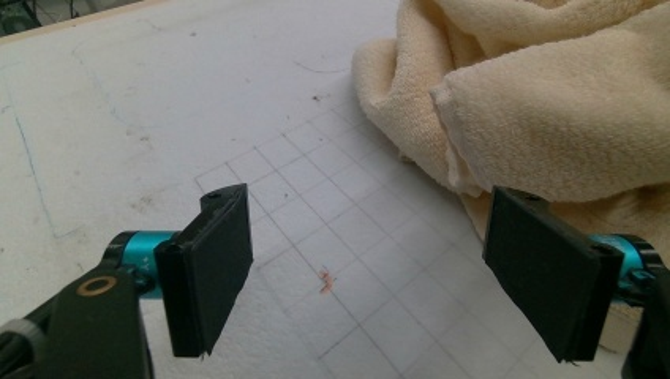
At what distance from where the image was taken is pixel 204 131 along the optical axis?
8.66 inches

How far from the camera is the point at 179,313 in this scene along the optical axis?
7.0cm

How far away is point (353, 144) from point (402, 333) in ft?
0.367

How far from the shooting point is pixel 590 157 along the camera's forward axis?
0.382ft

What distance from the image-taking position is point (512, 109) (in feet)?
0.399

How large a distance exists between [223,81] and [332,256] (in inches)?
6.82

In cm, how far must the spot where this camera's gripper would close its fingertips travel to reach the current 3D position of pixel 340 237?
5.4

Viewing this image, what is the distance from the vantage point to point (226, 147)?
20.9 centimetres

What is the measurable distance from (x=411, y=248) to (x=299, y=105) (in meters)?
0.132

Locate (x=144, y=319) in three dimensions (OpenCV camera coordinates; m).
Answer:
(-0.071, 0.050, 0.129)

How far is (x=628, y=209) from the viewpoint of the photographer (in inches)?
5.34

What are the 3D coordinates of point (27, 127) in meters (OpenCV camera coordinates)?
(-0.202, -0.041, 0.225)

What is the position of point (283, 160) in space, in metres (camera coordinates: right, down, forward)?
(-0.029, -0.017, 0.201)

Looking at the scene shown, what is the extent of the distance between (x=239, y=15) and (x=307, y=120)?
0.189m

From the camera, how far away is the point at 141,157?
0.205 m

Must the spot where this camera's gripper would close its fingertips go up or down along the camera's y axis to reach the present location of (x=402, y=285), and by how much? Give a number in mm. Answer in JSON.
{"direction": "down", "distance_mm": 35}

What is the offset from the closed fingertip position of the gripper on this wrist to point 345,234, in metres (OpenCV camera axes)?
(-0.005, 0.015, 0.052)

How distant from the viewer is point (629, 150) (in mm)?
112

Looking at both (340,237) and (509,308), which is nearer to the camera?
(509,308)

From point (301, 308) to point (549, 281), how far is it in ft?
0.315

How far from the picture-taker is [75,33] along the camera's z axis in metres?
0.317

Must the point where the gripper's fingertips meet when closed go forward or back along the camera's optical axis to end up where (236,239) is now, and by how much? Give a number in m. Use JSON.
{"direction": "back", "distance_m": 0.023}

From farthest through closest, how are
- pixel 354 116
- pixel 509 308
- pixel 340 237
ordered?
pixel 354 116
pixel 340 237
pixel 509 308

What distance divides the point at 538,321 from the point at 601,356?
0.189 ft

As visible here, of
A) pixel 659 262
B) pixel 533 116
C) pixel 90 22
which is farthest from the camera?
pixel 90 22

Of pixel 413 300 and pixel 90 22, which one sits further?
pixel 90 22

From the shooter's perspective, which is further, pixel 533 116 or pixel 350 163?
pixel 350 163
